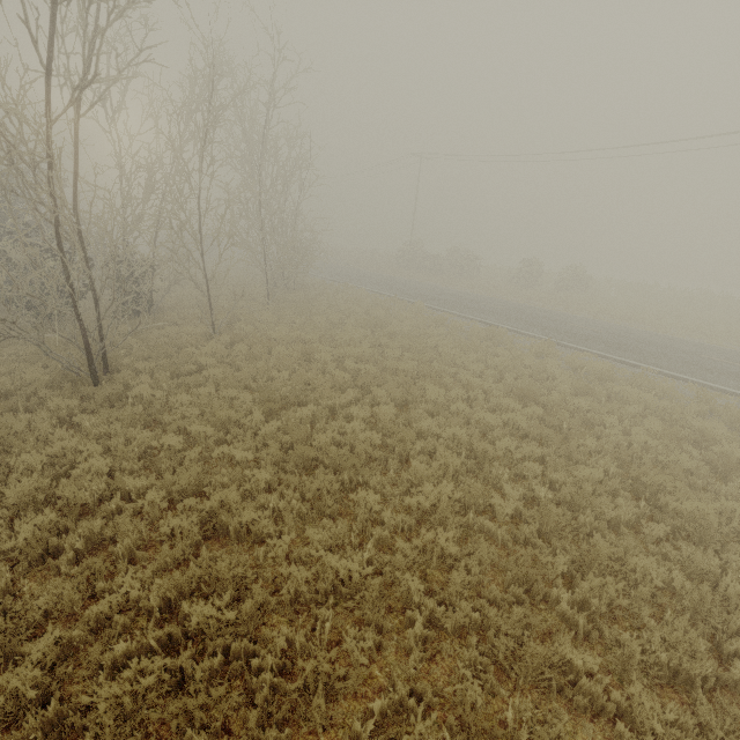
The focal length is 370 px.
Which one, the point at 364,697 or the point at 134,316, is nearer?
the point at 364,697

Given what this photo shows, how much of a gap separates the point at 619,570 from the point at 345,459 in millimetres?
4860

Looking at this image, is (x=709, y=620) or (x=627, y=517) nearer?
(x=709, y=620)

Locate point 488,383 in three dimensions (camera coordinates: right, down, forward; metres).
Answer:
(3.74, 0.42, 11.67)

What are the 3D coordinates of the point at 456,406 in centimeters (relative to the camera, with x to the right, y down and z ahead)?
(229, 97, 984)

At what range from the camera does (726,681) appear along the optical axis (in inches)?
169

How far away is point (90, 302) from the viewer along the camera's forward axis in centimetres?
1898

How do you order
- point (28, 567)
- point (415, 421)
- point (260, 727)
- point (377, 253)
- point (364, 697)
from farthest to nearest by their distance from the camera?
point (377, 253)
point (415, 421)
point (28, 567)
point (364, 697)
point (260, 727)

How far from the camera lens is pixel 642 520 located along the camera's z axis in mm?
6449

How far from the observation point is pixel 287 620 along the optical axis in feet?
15.9

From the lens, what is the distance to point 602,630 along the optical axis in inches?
191

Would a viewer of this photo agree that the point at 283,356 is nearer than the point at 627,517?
No

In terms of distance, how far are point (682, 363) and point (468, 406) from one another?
10715 millimetres

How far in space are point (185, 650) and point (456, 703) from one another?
3.19m

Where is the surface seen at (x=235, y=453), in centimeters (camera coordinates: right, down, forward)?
(-272, 169, 746)

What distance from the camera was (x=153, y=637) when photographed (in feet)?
14.0

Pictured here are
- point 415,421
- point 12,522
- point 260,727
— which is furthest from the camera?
point 415,421

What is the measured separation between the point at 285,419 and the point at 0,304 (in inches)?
670

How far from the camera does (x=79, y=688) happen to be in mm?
4016

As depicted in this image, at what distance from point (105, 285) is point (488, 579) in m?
11.6

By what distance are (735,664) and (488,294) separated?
27.8 metres

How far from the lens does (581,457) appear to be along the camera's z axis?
328 inches

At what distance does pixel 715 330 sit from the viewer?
2159cm
